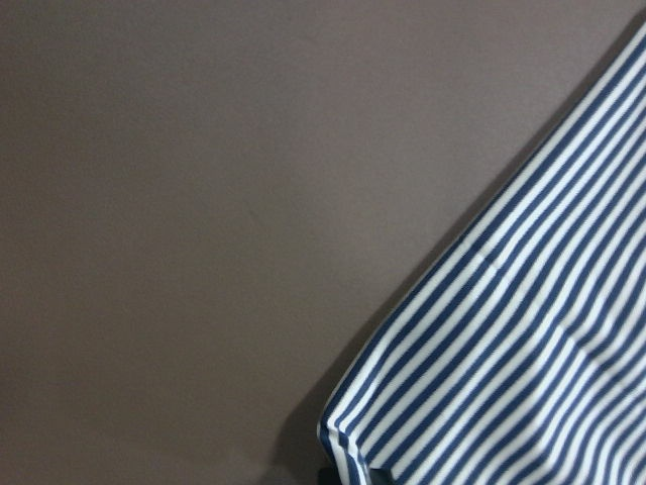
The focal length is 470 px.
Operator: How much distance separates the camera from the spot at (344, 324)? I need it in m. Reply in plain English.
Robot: It's roughly 0.163 meters from the lens.
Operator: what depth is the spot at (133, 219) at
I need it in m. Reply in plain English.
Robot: That's 0.158 meters.
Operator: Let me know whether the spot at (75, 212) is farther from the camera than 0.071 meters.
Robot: yes
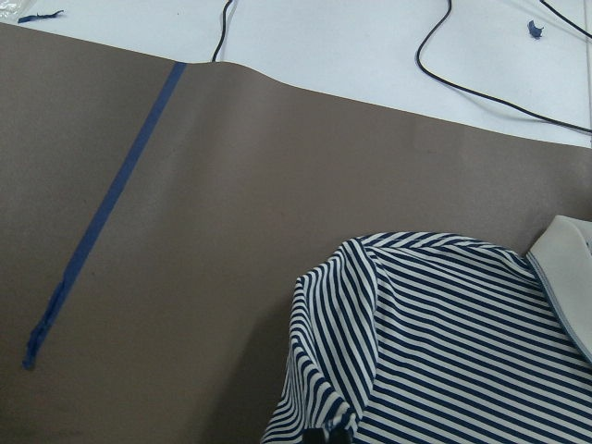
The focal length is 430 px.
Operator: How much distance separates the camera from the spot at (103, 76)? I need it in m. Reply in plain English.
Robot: It's roughly 0.360 meters from the lens.
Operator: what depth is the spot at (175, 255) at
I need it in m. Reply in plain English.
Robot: That's 0.294 meters.
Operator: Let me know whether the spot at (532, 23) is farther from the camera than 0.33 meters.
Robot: yes
